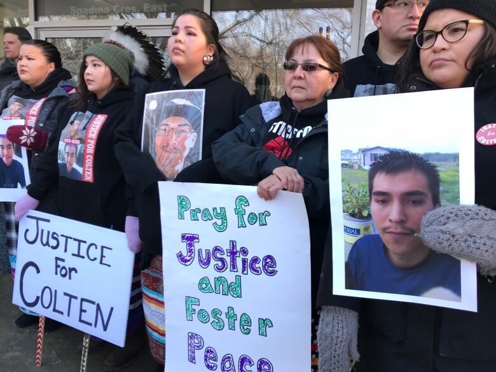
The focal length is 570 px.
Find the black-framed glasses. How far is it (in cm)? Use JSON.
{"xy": [446, 32], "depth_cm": 122.4}
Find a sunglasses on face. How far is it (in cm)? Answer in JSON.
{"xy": [303, 66], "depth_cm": 151.9}
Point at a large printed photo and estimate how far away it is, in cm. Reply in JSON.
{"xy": [173, 129], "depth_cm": 176.2}
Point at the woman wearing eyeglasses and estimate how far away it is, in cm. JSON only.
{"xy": [290, 142], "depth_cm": 152.5}
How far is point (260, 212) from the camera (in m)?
1.429
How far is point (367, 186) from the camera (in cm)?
124.7
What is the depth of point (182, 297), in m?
1.587
